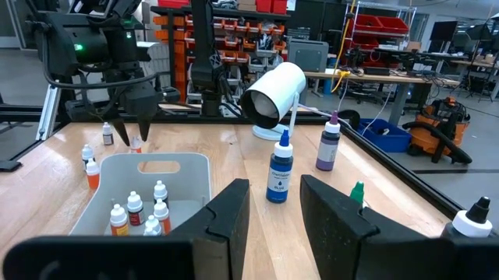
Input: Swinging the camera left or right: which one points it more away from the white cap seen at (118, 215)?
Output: Right
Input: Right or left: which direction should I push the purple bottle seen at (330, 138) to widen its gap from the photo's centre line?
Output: Right
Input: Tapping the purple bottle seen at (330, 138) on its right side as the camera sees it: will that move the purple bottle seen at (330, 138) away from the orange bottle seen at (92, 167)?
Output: No
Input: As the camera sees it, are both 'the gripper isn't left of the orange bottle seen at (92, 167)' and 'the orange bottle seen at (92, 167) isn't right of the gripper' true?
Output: Yes
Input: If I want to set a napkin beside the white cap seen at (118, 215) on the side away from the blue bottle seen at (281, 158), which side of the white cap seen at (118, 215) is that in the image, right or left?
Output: Left
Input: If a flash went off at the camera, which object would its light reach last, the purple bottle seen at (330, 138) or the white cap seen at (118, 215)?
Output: The purple bottle
